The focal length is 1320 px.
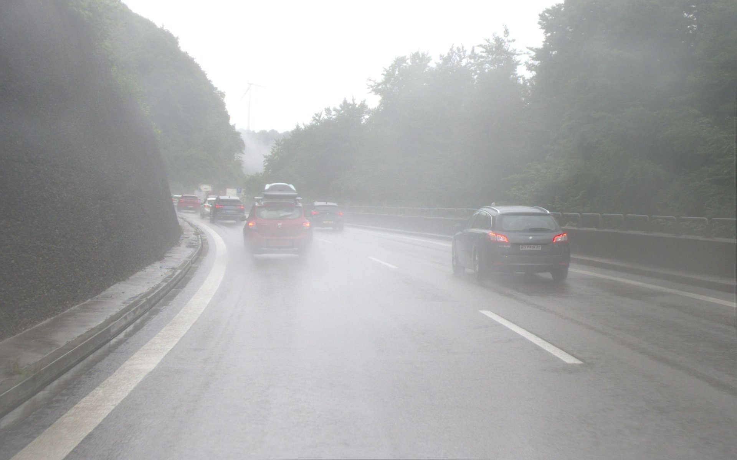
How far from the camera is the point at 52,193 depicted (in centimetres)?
1679

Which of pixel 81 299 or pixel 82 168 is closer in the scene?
pixel 81 299

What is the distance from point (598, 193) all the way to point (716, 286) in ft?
113

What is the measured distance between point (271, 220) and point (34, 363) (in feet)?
69.8

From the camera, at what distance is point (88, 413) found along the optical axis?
9331 mm

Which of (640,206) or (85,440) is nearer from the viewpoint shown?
(85,440)

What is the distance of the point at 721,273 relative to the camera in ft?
83.5

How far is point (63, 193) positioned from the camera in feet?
57.2

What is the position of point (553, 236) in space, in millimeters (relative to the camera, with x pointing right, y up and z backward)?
(3412, -202, -23952)

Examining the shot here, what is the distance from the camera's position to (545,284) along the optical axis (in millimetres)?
23997

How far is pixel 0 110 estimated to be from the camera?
48.8 ft

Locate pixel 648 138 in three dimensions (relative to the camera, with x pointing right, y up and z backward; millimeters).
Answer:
(12680, 3872, -58995)

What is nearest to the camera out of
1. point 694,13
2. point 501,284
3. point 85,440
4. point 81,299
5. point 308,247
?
point 85,440

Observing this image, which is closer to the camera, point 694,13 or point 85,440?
point 85,440

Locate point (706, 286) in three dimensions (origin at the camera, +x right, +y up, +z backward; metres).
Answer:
(6.16, -1.10, -23.76)

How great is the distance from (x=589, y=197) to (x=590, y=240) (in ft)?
113

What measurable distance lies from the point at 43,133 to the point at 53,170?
1.63ft

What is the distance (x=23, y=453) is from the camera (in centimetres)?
797

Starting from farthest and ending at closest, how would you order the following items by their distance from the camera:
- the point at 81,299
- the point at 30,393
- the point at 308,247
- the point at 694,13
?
1. the point at 694,13
2. the point at 308,247
3. the point at 81,299
4. the point at 30,393

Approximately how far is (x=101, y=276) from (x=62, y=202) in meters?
1.68

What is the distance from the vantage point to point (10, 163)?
47.8ft

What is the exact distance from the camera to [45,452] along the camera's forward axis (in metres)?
8.01

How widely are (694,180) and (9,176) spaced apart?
41.9 meters
